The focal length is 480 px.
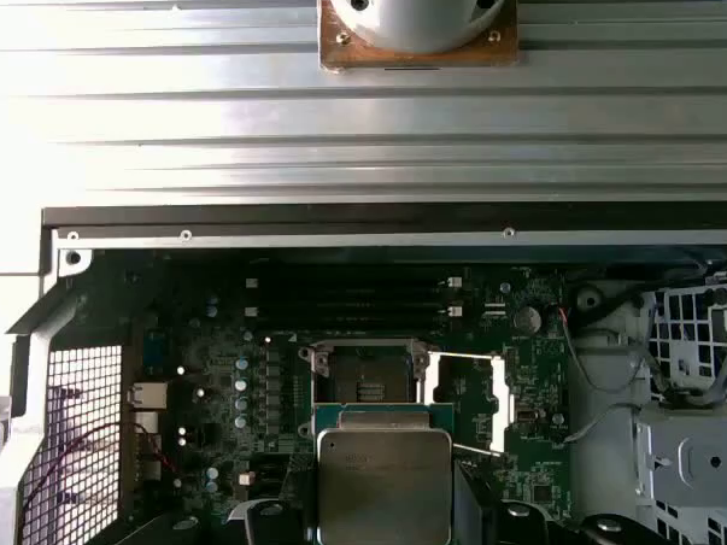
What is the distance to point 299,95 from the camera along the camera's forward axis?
38.2 centimetres

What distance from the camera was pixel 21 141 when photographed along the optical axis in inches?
15.07

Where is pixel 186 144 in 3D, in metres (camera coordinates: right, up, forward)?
(-0.142, 0.103, 0.380)

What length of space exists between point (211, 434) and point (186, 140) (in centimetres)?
22.9

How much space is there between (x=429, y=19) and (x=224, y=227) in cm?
24.8

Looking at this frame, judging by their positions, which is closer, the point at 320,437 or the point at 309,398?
the point at 320,437

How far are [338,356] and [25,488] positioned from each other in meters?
0.193

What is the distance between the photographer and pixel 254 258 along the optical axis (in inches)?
13.25

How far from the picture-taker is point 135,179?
1.239 ft

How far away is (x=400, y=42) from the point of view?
36.7cm

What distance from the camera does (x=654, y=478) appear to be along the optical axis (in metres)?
0.263

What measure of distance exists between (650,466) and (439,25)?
32.3cm

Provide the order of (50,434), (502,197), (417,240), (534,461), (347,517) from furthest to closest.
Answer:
(502,197) > (534,461) > (50,434) > (417,240) > (347,517)

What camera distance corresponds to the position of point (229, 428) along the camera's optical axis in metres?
0.340

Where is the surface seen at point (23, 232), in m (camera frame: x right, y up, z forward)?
(-0.149, 0.018, 0.205)

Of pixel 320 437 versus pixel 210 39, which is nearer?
pixel 320 437

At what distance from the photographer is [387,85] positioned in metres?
0.383

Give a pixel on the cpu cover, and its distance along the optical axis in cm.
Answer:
[467,356], 34.3 cm
